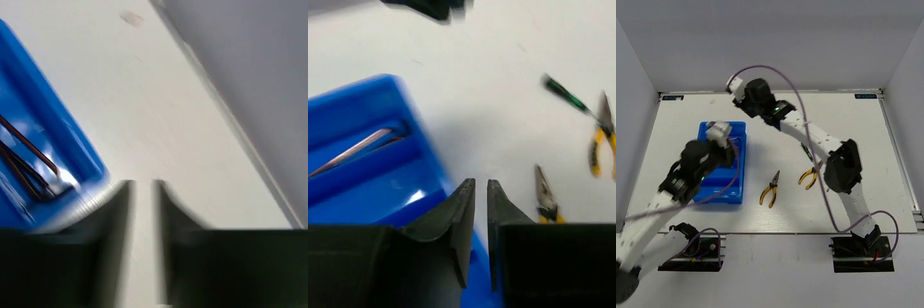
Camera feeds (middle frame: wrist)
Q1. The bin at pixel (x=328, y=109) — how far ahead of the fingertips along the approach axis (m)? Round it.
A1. About 0.17 metres along the axis.

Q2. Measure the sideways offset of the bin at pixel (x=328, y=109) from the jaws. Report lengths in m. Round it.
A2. Close to 0.21 metres left.

